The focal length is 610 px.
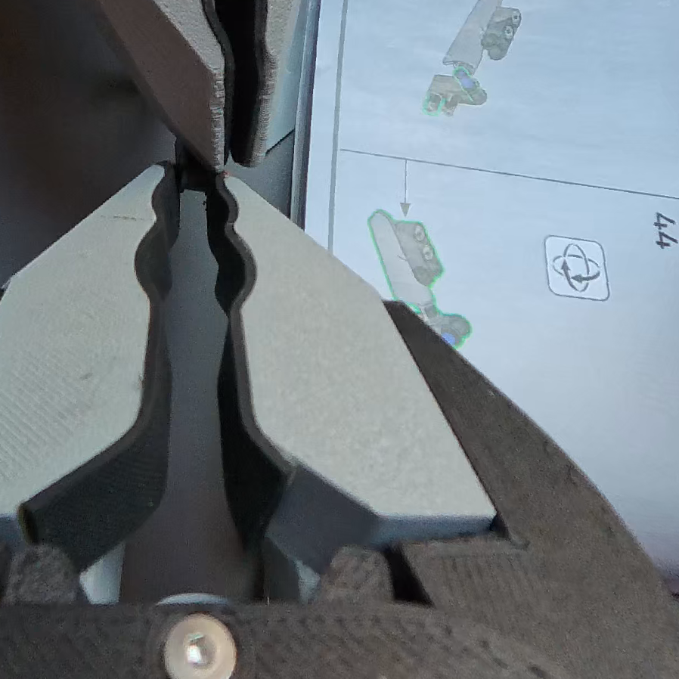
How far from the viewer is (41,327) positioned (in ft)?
0.268

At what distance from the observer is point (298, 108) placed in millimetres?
166

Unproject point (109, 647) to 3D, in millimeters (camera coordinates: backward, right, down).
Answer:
(-52, -19, 25)

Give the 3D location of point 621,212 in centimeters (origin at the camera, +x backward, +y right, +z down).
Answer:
(-18.2, 7.2, -3.7)

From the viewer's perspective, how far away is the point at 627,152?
0.185 meters

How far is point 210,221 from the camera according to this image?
0.127 m

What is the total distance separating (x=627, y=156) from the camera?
18.5 centimetres

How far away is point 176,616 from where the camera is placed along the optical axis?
0.181 ft

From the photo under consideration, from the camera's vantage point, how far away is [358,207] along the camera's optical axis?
6.25 inches

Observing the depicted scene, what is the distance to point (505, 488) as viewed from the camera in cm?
7.7

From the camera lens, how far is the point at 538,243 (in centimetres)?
17.3
